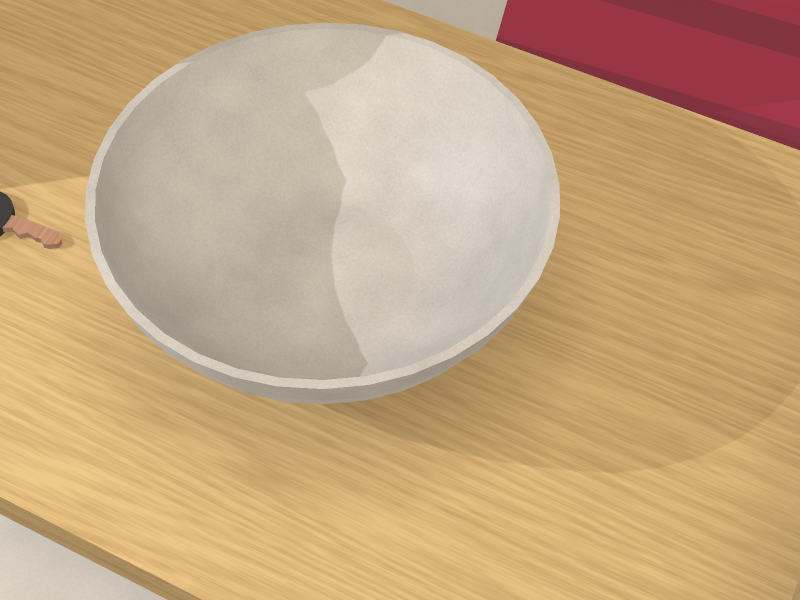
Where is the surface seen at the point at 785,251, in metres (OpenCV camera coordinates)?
(0.137, -0.017, 0.460)

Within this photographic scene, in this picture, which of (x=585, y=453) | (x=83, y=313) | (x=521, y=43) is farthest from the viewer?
(x=521, y=43)

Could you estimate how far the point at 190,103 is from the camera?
447 millimetres

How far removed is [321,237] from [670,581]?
166 millimetres

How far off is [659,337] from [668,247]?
0.128ft

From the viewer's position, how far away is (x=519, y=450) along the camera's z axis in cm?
41.2

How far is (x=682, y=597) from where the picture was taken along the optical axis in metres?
0.384

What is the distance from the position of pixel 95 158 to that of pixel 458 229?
4.91 inches

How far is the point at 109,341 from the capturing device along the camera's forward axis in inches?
17.05

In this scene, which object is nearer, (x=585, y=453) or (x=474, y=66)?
(x=585, y=453)

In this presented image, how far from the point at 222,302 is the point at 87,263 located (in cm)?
5.3

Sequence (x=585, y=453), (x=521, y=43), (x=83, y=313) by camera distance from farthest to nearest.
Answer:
(x=521, y=43), (x=83, y=313), (x=585, y=453)

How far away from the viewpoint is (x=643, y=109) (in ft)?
1.635

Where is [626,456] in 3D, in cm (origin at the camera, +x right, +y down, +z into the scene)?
(7.2, 5.0, 41.1)

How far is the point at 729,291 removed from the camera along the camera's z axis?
0.449 meters

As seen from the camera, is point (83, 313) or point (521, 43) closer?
point (83, 313)

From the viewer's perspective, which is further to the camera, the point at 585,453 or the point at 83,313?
the point at 83,313

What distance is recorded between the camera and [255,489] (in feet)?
1.320

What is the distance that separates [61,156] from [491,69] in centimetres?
16.8

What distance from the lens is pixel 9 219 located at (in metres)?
0.458

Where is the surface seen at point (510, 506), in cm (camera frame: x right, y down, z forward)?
(3.4, 6.4, 40.0)

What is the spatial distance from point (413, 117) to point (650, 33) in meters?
0.141

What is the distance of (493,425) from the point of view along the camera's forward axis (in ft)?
1.368
